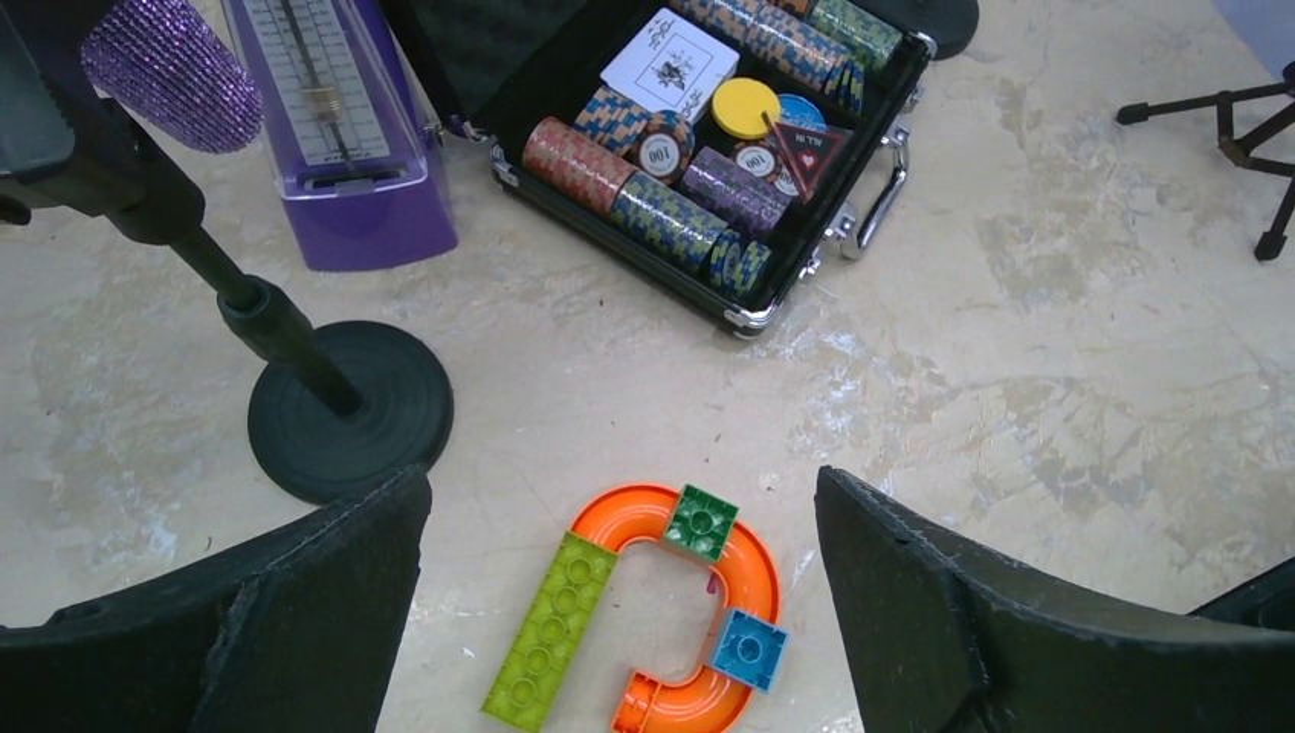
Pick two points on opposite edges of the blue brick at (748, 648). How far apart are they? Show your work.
True size ≈ 3.2 cm
Endpoints: (734, 679), (761, 621)
Apparent size = sqrt((761 - 734)^2 + (679 - 621)^2) = 64 px
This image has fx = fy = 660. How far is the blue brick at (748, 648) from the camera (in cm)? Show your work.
Depth = focal length * true size / apparent size = 660 * 3.2 / 64 = 33.0 cm
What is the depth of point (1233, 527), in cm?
43.8
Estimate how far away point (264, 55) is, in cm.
29.0
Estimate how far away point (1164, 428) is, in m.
0.46
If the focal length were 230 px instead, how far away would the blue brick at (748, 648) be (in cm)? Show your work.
Depth = focal length * true size / apparent size = 230 * 3.2 / 64 = 11.5 cm
